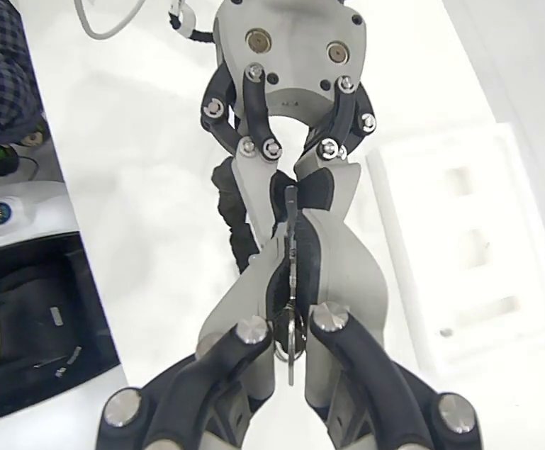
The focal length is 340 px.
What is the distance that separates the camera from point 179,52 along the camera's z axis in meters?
0.478

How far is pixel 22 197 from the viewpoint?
689mm

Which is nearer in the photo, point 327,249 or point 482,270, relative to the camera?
point 327,249

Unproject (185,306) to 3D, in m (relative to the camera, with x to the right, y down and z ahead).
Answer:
(-0.110, 0.102, 0.430)

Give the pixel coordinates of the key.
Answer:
[290, 328]

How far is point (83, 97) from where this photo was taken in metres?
0.461

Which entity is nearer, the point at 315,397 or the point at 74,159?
the point at 315,397

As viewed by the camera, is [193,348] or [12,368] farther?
[12,368]

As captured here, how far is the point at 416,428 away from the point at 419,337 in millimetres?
403

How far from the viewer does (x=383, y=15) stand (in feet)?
1.641

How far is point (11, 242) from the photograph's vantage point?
0.680 metres

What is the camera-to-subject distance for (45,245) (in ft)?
2.336

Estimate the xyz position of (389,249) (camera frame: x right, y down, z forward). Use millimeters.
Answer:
(158, 34, 451)

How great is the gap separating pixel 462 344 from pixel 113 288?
44.3 cm

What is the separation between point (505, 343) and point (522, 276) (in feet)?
0.309

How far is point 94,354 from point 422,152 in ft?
2.401

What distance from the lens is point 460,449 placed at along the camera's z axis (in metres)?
0.058

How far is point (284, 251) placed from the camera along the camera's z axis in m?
0.121
